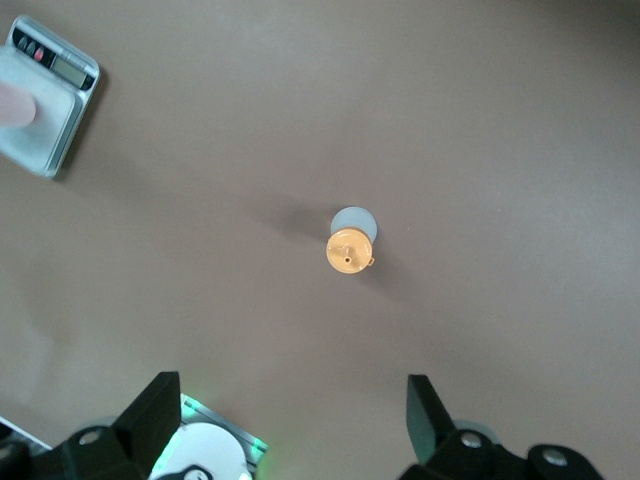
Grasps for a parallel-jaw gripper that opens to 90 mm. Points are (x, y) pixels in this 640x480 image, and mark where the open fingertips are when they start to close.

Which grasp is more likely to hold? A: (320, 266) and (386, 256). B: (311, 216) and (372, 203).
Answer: A

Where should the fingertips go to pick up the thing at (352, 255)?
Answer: [[320, 241], [382, 254]]

